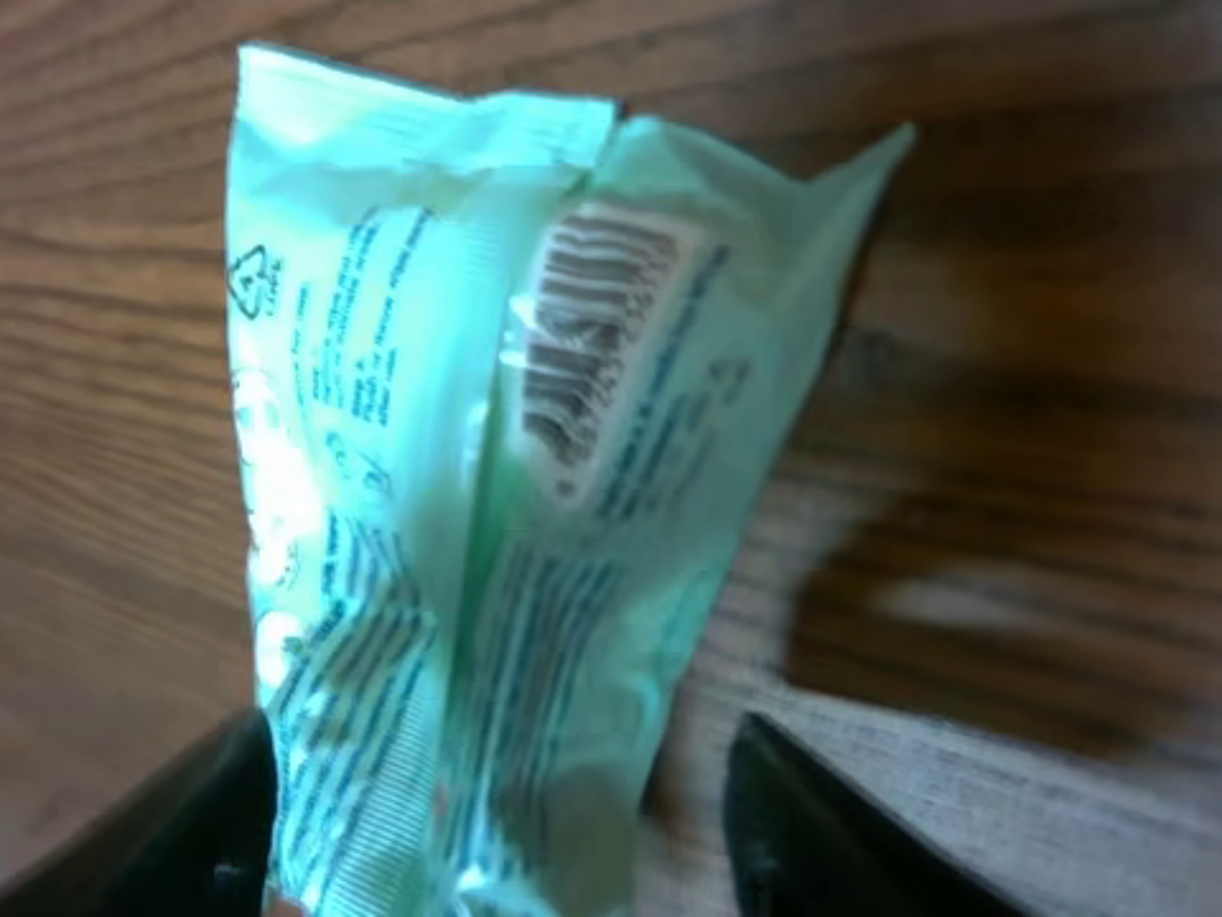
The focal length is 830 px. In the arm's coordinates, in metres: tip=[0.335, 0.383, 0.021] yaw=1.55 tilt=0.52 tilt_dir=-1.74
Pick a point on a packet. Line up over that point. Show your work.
Packet: at (535, 278)
Spot straight below the gripper: (495, 758)
Gap right in the picture ≈ 0.003 m
Gap up in the picture ≈ 0.054 m
Picture right, in the arm's axes = (cos(yaw), sin(yaw)) = (cos(1.55), sin(1.55)) = (0.021, 1.000)
Picture up, in the arm's axes = (-sin(yaw), cos(yaw)) = (-1.000, 0.021)
Move = gap right × picture right + gap up × picture up = 0.003 × (0.021, 1.000) + 0.054 × (-1.000, 0.021) = (-0.054, 0.004) m
Target = tip + move = (0.335, 0.383) + (-0.054, 0.004) = (0.281, 0.387) m
Length of the move = √((-0.054)² + 0.004²) = 0.054 m
Lined up already (within 0.02 m)? 0.054 ≥ 0.02, so no
